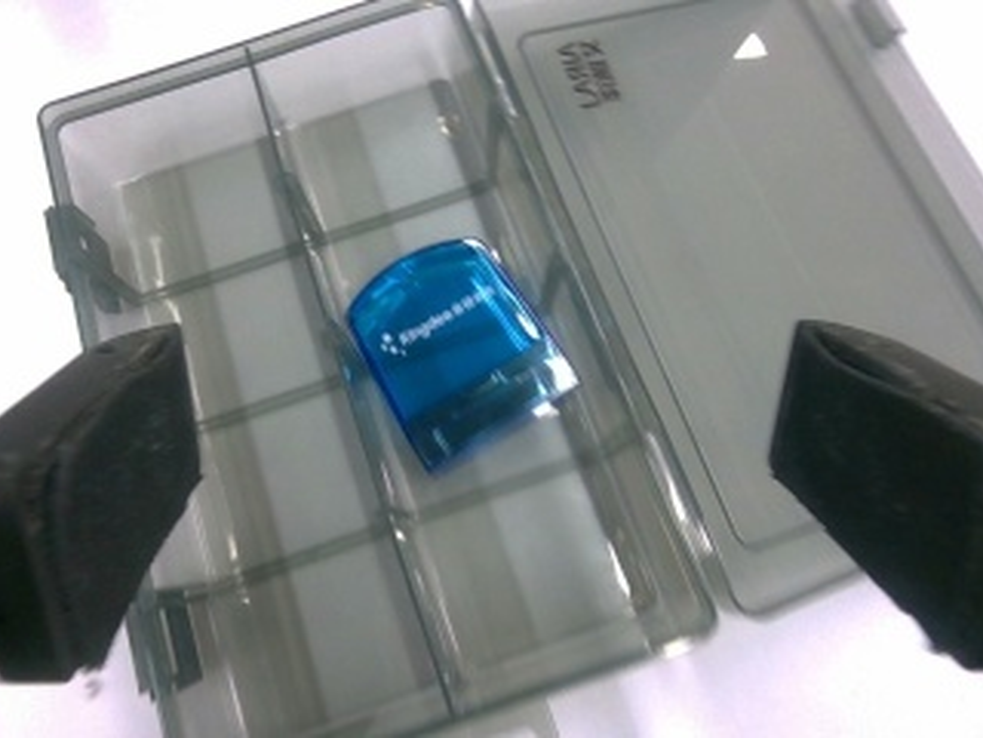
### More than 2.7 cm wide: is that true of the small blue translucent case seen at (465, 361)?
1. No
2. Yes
2

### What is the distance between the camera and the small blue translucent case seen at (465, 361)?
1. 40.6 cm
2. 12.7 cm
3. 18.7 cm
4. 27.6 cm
3

